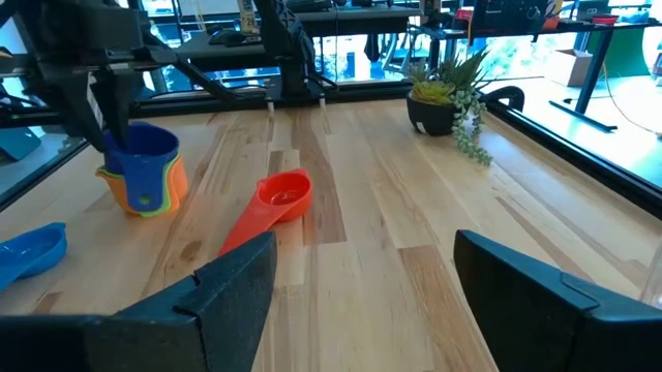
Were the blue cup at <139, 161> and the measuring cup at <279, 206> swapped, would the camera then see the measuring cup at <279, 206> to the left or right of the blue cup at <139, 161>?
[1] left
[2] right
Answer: 1
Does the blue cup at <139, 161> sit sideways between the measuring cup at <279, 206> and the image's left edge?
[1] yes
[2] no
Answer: 1
